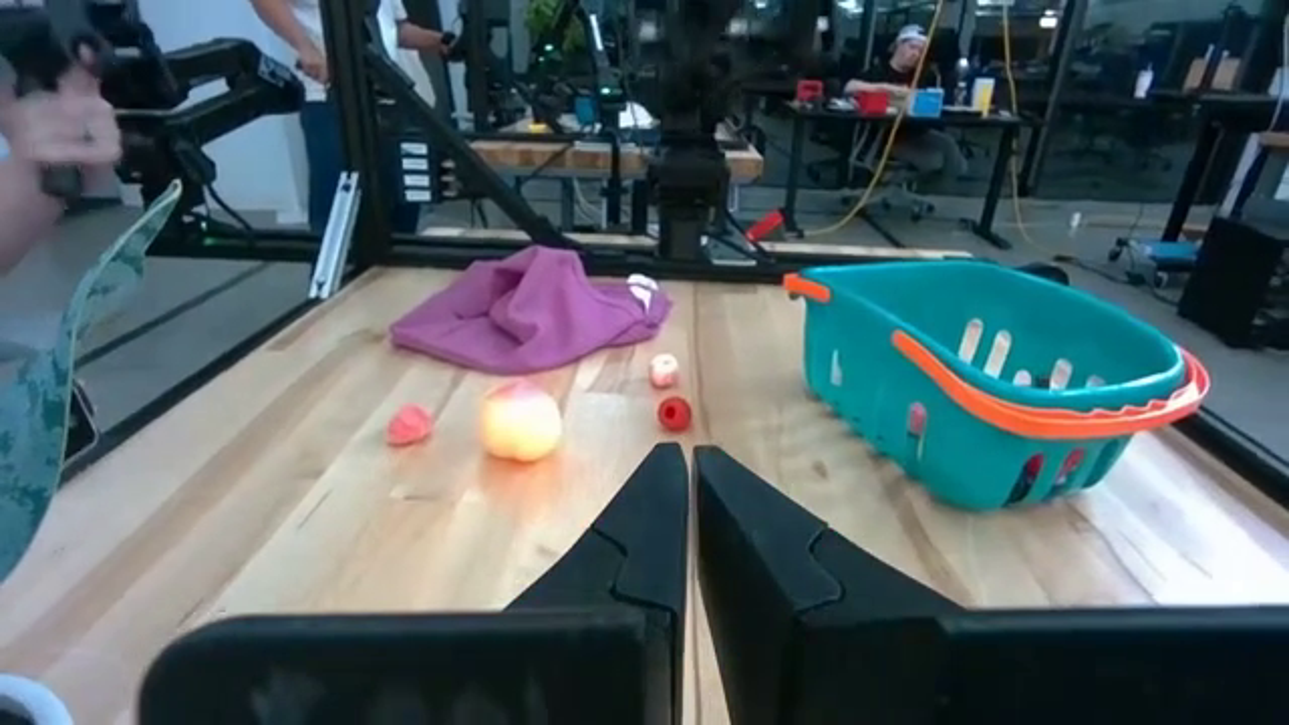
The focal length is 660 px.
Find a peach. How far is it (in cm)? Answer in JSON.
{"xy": [520, 421], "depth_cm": 39.5}
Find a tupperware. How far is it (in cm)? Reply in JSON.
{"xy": [985, 383], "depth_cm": 32.5}
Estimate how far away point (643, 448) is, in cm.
43.6
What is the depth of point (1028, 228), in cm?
471.4
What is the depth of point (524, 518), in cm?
36.4
